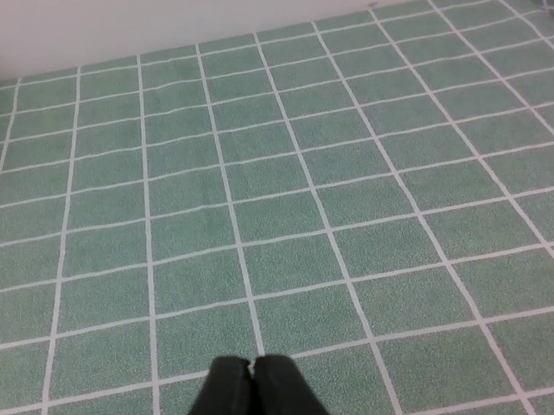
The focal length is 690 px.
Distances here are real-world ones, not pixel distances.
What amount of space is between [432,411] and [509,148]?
0.210 meters

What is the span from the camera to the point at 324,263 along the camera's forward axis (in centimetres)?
37.9

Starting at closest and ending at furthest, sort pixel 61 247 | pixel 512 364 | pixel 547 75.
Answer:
pixel 512 364, pixel 61 247, pixel 547 75

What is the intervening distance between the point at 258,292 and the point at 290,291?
0.017 metres

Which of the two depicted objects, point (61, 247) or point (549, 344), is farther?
point (61, 247)

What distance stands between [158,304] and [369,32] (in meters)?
0.340

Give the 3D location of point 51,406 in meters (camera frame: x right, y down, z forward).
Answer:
(-0.106, 0.094, 0.317)

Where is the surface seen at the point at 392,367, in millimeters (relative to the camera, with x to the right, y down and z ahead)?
(53, 74, 320)

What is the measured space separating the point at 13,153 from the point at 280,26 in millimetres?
266

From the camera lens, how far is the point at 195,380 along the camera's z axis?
323 mm

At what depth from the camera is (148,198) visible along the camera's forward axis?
17.43 inches

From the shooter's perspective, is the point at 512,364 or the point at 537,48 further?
the point at 537,48

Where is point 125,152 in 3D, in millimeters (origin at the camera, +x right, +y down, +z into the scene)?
(-109, -40, 490)

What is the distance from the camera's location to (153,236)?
16.20 inches

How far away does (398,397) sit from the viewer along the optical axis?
1.006ft

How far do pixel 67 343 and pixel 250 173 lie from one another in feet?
0.554

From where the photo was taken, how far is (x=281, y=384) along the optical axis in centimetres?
10.2

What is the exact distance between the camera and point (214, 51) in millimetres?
604

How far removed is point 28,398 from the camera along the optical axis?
0.322 meters

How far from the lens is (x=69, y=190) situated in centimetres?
45.9

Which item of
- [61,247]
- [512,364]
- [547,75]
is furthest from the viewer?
[547,75]

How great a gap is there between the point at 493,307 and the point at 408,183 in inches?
4.29

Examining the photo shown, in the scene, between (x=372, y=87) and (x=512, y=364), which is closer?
(x=512, y=364)
